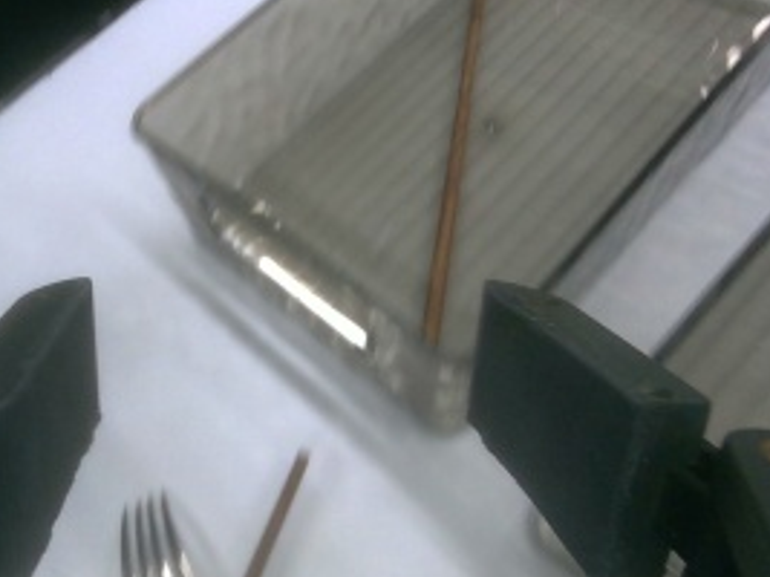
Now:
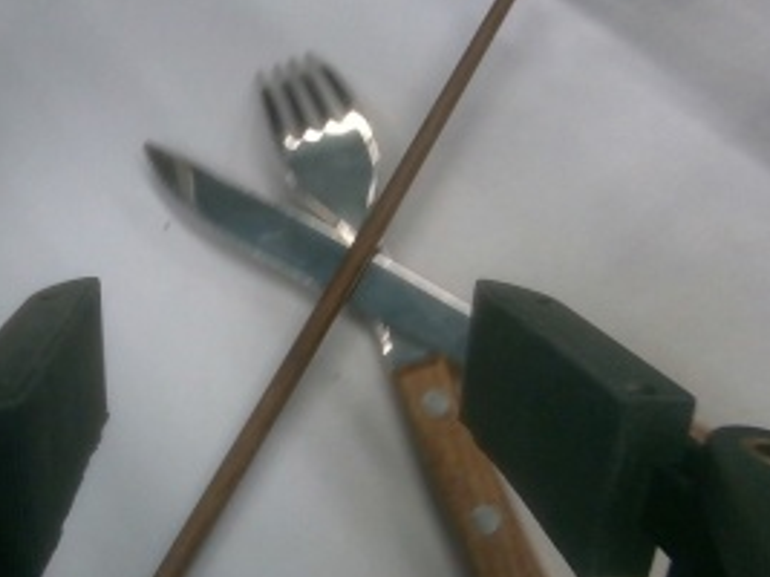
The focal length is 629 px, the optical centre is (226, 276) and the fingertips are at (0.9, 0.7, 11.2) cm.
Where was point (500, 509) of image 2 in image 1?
out of view
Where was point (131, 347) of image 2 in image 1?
out of view
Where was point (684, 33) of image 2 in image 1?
[440, 478]
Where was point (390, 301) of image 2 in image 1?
out of view
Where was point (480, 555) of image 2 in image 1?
out of view
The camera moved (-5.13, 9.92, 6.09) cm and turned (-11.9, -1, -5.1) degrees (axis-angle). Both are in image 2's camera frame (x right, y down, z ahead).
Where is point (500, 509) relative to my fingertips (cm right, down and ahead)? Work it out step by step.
Match in image 1: out of view, so can't triangulate
Depth ≈ 13.5 cm
Right of the camera = (x − centre x) × depth / focal length = (500 − 226) × 13.5 / 629 = 5.9 cm
Down from the camera = (y − centre y) × depth / focal length = (509 − 276) × 13.5 / 629 = 5.0 cm
From the fingertips = (right, down, depth) − fingertips = (5.9, 5.0, 13.5) − (0.9, 0.7, 11.2) = (5.0, 4.3, 2.3) cm
Would closing now pinch that exact spot? no
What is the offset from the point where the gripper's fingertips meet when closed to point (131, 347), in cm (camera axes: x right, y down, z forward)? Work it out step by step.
Match in image 1: out of view, so can't triangulate
Depth ≈ 17.8 cm
Right of the camera = (x − centre x) × depth / focal length = (131 − 226) × 17.8 / 629 = -2.7 cm
Down from the camera = (y − centre y) × depth / focal length = (347 − 276) × 17.8 / 629 = 2.0 cm
From the fingertips = (right, down, depth) − fingertips = (-2.7, 2.0, 17.8) − (0.9, 0.7, 11.2) = (-3.6, 1.3, 6.6) cm
Would closing now pinch that exact spot? no
